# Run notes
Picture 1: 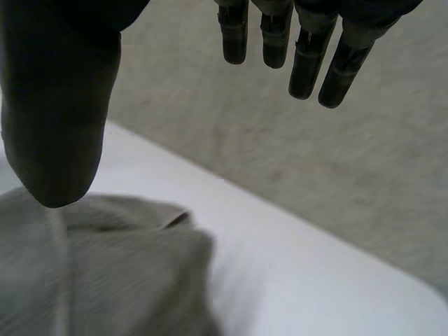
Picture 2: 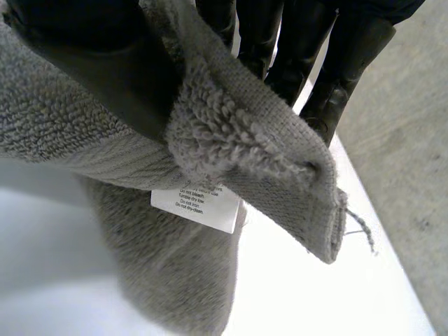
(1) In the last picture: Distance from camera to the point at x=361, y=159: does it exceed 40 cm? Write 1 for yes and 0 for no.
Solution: 1
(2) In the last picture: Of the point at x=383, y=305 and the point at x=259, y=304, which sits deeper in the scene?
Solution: the point at x=383, y=305
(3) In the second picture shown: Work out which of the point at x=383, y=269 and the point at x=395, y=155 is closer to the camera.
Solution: the point at x=383, y=269
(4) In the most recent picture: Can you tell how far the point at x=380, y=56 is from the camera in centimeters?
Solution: approximately 63.8 cm
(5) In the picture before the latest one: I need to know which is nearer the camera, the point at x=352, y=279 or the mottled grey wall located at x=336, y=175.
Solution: the point at x=352, y=279
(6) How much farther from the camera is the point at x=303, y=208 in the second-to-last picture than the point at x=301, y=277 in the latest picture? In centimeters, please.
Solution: 35.2 cm
